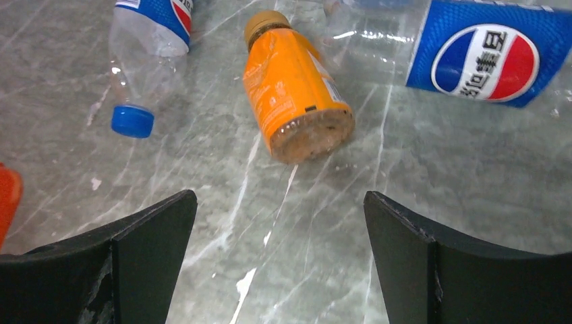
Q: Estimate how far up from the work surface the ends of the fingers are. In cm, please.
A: 7.6 cm
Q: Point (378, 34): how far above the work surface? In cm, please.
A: 3.0 cm
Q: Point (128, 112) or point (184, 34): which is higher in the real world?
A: point (128, 112)
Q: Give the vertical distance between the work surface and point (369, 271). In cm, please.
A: 0.0 cm
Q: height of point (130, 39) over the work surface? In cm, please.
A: 5.3 cm
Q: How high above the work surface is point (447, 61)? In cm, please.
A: 4.9 cm
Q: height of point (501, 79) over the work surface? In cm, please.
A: 4.3 cm
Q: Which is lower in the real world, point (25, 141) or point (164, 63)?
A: point (25, 141)
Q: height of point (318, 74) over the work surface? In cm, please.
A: 5.3 cm
